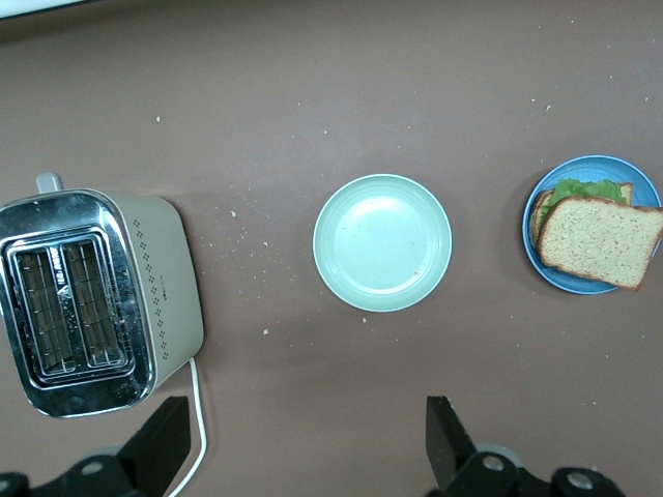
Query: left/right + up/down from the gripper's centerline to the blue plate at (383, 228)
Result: 0.082 m right; 0.061 m up
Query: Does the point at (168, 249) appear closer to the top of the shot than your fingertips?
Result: yes
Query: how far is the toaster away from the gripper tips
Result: 0.395 m
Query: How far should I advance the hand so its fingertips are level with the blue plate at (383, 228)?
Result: 0.436 m
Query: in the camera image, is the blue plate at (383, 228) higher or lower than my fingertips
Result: higher
